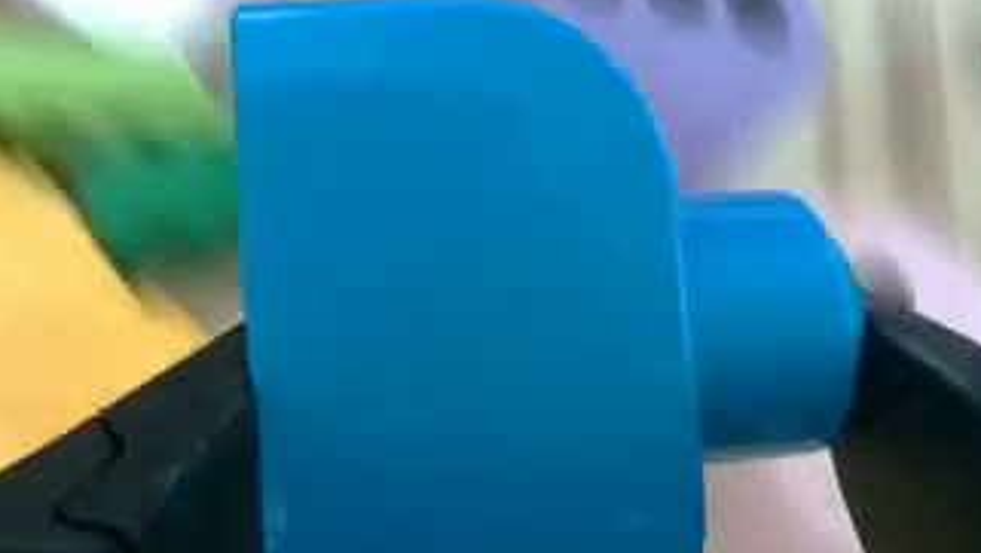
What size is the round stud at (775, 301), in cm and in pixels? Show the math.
True span ≈ 2.4 cm
Edge pixels: (766, 193), (788, 449)
Span in the image = √((788 − 766)² + (449 − 193)²) = 257 px
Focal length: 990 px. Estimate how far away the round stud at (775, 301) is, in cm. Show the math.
Distance = focal length × true span / span in the image = 990 × 2.4 / 257 = 9.2 cm
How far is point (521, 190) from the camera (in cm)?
8.2
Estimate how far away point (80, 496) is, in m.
0.06
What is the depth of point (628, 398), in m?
0.08
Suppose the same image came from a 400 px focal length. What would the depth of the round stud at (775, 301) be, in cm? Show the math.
Distance = focal length × true span / span in the image = 400 × 2.4 / 257 = 3.7 cm
